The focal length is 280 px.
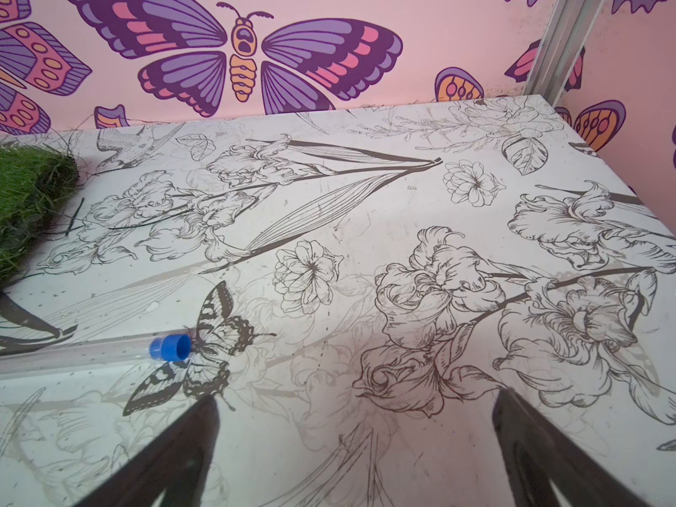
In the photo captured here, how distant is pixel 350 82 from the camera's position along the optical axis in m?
0.391

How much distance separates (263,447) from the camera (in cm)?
16.1

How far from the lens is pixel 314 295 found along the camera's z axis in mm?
214

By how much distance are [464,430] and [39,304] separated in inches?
12.29

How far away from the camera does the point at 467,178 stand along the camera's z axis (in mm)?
276

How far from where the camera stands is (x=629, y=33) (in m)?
0.257

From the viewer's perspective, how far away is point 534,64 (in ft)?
1.178

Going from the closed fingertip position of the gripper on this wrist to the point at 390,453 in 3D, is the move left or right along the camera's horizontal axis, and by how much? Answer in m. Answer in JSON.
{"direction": "right", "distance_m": 0.021}

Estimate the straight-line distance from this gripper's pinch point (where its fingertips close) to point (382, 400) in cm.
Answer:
8.1

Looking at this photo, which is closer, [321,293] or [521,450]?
[521,450]

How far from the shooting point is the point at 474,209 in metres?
0.250

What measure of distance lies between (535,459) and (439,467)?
0.088 meters

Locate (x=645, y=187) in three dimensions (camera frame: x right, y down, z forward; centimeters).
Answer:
(30.1, -6.0, 25.6)

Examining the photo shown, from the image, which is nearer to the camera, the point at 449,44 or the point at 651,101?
the point at 651,101

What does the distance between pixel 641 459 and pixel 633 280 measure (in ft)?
0.379

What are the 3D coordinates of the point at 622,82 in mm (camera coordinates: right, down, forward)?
(294, -164, 270)

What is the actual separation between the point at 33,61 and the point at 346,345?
1.692 ft

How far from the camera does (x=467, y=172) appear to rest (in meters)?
0.282

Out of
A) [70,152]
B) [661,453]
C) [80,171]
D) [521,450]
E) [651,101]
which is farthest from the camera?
[70,152]

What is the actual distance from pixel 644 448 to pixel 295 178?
12.19 inches

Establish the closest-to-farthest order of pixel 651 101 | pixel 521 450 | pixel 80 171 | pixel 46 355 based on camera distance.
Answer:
pixel 521 450
pixel 46 355
pixel 651 101
pixel 80 171

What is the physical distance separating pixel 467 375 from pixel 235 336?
153 millimetres

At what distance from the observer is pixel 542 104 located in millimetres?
354

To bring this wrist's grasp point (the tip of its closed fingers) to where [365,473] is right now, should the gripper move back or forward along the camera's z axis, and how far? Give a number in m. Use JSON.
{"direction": "forward", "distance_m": 0.053}

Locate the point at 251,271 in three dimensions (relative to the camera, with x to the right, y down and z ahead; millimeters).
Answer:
(-68, 13, 233)

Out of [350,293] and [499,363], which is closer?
[499,363]

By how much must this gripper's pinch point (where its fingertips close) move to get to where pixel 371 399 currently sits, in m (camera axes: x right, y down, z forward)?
(0.013, 0.031, 0.073)
